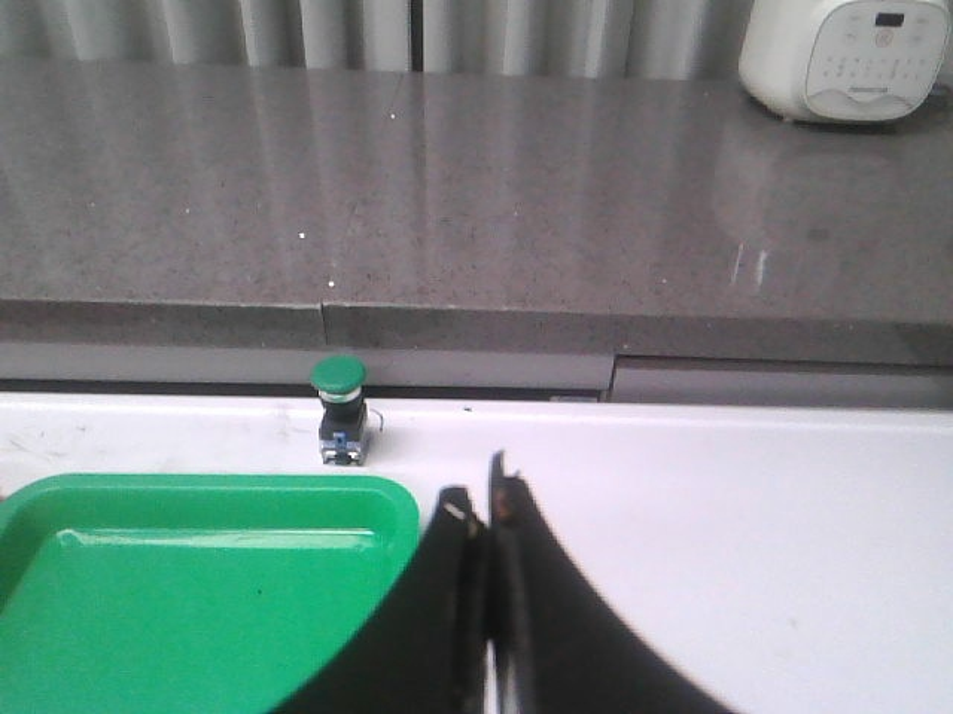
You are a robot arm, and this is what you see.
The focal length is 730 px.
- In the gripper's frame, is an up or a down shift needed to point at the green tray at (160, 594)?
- Move down.
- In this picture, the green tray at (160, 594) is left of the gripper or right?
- I'd say left.
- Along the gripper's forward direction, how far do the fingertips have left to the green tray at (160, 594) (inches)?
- Estimated 10.3 inches.
